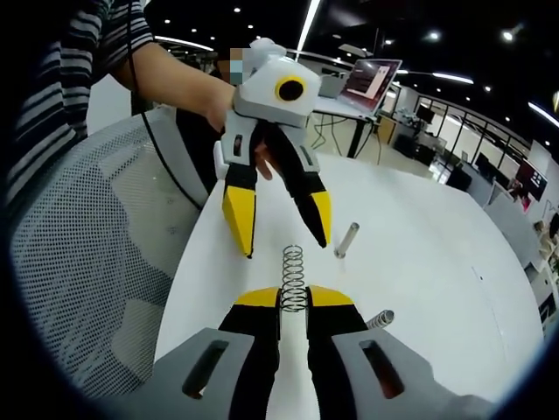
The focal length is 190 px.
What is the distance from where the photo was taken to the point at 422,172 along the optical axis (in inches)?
124.09

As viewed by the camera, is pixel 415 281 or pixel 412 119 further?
pixel 412 119

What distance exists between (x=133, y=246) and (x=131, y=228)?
0.068 ft

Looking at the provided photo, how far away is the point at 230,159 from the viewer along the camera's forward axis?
136 millimetres

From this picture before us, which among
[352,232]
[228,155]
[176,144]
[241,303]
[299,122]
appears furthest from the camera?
[176,144]

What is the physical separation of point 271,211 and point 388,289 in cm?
22.1

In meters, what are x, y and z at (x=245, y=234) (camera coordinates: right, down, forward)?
(-0.022, 0.016, 0.120)

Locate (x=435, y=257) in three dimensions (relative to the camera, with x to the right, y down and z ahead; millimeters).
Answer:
(304, 96, 260)

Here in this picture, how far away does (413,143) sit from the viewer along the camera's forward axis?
11.715 ft

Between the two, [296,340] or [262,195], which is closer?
[296,340]

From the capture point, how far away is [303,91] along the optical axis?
0.462 feet

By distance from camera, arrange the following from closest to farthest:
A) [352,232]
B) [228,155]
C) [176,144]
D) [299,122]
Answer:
1. [228,155]
2. [299,122]
3. [352,232]
4. [176,144]

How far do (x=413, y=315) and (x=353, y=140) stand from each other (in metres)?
0.778

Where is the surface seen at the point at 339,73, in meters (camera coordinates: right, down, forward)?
(1.701, -3.947, 4.105)

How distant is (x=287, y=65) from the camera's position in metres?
0.123

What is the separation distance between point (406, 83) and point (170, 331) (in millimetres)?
6744

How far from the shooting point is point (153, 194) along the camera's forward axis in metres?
0.206

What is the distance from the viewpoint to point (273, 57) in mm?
123

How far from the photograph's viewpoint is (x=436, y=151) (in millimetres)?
3450

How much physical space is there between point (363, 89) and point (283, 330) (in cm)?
76.9

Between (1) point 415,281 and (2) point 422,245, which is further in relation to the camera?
(2) point 422,245

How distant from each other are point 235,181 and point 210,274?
0.131 m

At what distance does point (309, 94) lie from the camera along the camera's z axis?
5.66 inches
